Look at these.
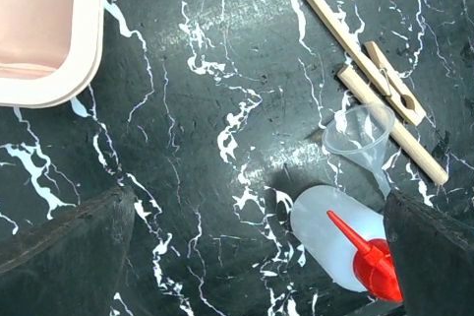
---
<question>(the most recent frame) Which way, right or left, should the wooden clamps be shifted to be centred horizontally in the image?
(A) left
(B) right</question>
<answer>A</answer>
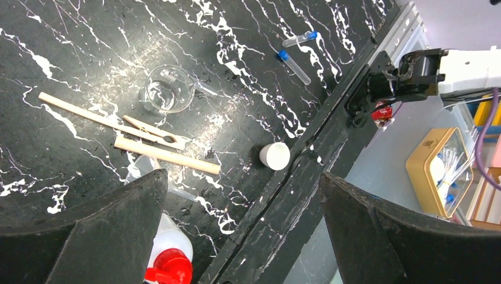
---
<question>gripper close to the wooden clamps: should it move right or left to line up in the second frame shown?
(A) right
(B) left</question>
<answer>B</answer>
